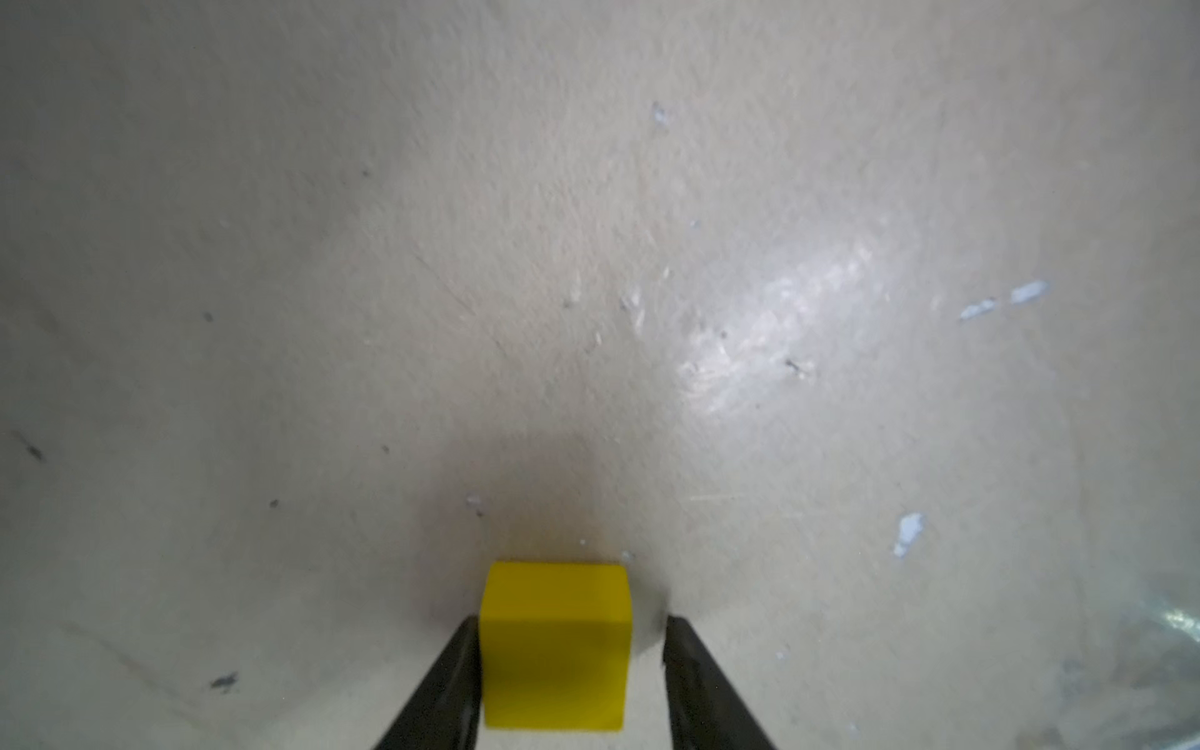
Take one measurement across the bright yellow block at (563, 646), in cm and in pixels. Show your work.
True span ≈ 3.0 cm
Endpoints: (480, 644), (629, 648)
Apparent span = √((629 − 480)² + (648 − 644)²) = 149 px
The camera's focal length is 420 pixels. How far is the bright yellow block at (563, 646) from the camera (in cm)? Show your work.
Depth = focal length × true span / apparent span = 420 × 3.0 / 149 = 8.5 cm
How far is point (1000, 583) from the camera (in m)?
0.099
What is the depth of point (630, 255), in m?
0.076
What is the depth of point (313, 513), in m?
0.091
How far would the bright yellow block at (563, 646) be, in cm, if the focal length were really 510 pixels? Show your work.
Depth = focal length × true span / apparent span = 510 × 3.0 / 149 = 10.3 cm
